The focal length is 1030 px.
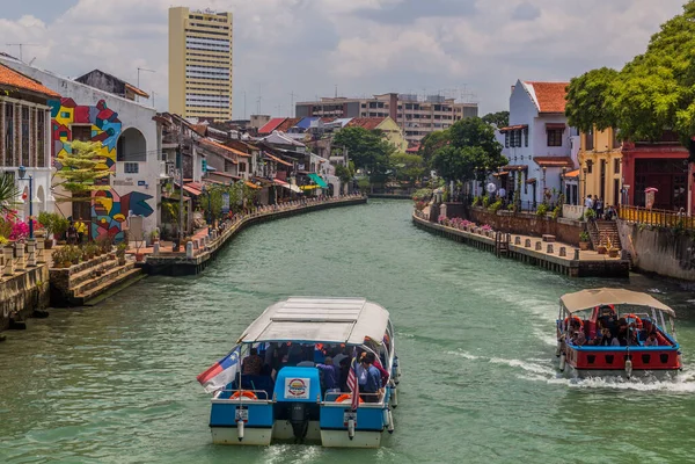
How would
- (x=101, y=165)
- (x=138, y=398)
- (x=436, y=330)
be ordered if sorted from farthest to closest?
(x=101, y=165)
(x=436, y=330)
(x=138, y=398)

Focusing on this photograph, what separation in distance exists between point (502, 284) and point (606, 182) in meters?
21.0

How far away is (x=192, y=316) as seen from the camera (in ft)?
131

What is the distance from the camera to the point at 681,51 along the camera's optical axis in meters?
46.7

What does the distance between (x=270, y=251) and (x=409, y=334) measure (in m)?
34.5

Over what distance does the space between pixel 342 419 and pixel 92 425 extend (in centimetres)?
648

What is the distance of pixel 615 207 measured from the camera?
61.2m

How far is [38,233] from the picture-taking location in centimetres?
4978

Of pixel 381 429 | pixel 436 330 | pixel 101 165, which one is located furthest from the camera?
pixel 101 165

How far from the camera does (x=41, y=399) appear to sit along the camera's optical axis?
2631 centimetres

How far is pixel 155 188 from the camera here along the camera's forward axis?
61125mm

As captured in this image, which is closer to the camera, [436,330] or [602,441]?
[602,441]

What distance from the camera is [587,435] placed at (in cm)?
2370

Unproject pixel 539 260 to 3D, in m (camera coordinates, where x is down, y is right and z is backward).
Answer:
(1.60, 10.80, -58.22)

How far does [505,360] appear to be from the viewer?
31328 mm

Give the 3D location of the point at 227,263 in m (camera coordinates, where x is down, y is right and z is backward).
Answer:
(1.85, -6.95, -59.91)

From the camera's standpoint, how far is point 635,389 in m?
27.4

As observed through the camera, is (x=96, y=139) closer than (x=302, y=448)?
No

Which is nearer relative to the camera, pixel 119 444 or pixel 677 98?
pixel 119 444

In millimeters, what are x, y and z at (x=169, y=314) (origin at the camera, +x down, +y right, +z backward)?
(3209, -6890, -40031)

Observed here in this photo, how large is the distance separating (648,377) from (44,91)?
36.0 meters

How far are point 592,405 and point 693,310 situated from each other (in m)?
16.6

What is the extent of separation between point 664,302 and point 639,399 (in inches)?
685
